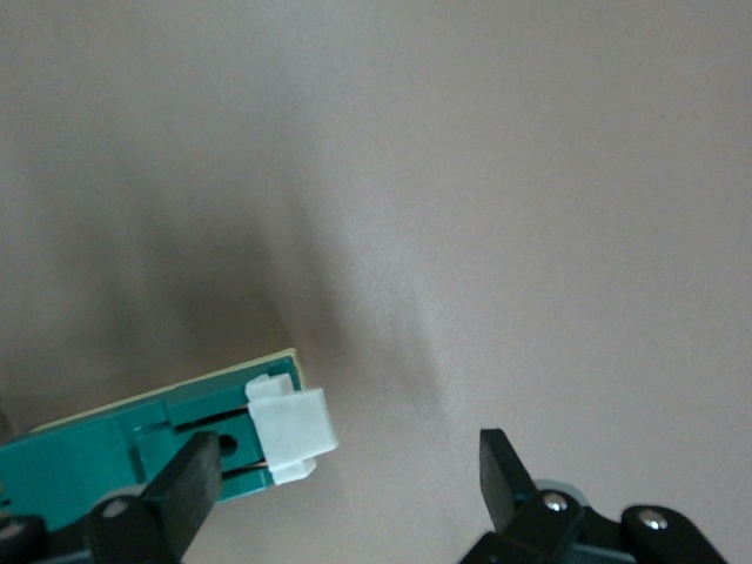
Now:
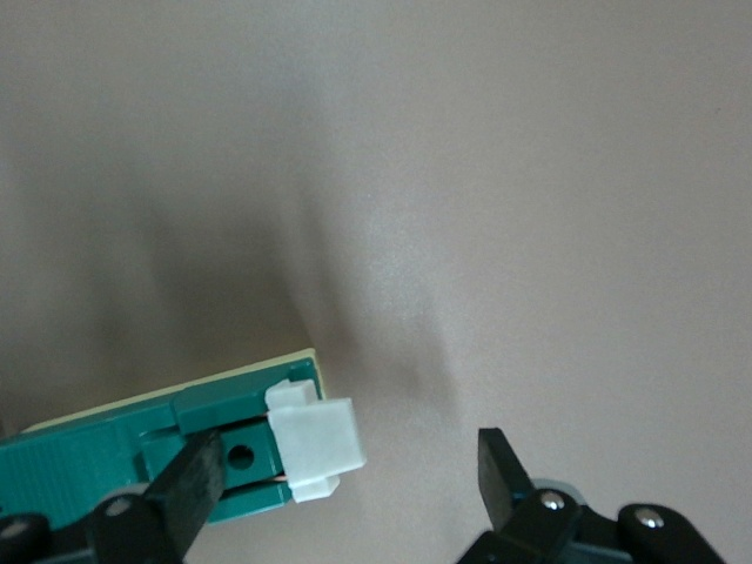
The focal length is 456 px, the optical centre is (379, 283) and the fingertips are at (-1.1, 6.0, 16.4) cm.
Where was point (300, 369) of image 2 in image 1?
[280, 366]
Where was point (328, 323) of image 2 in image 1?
[310, 324]
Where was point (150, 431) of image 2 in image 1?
[144, 426]
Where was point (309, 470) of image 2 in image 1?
[286, 454]
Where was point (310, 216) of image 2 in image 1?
[295, 220]
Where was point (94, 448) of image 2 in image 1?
[93, 442]
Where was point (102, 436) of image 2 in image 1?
[100, 431]
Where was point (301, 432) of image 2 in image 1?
[278, 420]
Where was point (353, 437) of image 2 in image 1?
[325, 422]
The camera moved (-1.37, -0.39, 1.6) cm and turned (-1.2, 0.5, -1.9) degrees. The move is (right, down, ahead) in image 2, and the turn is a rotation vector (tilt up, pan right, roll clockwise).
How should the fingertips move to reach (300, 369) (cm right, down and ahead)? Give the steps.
In image 1: (280, 366)
Lens distortion: small
Without the rotation = (280, 366) rotated by (1.2, -0.5, 1.9) degrees = (274, 353)
Shift in x = 274 - 300 = -26 px
Pixels from centre = 274 - 379 = -105 px
Depth = (focal length * move right - pixels from centre * move ahead) / shift = (456 * (-1.37) - (-105) * 1.6) / (-26) = (-624.72 - (-168)) / (-26) = -456.72 / (-26) = 17.6 cm
Right of the camera = (x - centre x) * depth / focal length = (300 - 379) * 17.6 / 456 = -3.0 cm
Down from the camera = (y - centre y) * depth / focal length = (369 - 283) * 17.6 / 456 = 3.3 cm
Offset = (right, down, depth) - fingertips = (-3.0, 3.3, 17.6) - (-1.1, 6.0, 16.4) = (-1.9, -2.7, 1.2) cm
Between the fingers? no
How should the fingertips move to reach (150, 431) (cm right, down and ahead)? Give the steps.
In image 1: (144, 426)
Lens distortion: small
Without the rotation = (144, 426) rotated by (1.2, -0.5, 1.9) degrees = (136, 408)
Shift in y = 408 - 431 = -23 px
Pixels from centre = 408 - 283 = 125 px
Depth = (focal length * move down - pixels from centre * move ahead) / shift = (456 * (-0.39) - 125 * 1.6) / (-23) = (-177.84 - 200) / (-23) = -377.84 / (-23) = 16.4 cm
Right of the camera = (x - centre x) * depth / focal length = (150 - 379) * 16.4 / 456 = -8.2 cm
Down from the camera = (y - centre y) * depth / focal length = (431 - 283) * 16.4 / 456 = 5.3 cm
Offset = (right, down, depth) - fingertips = (-8.2, 5.3, 16.4) - (-1.1, 6.0, 16.4) = (-7.1, -0.7, 0.0) cm
Between the fingers? no
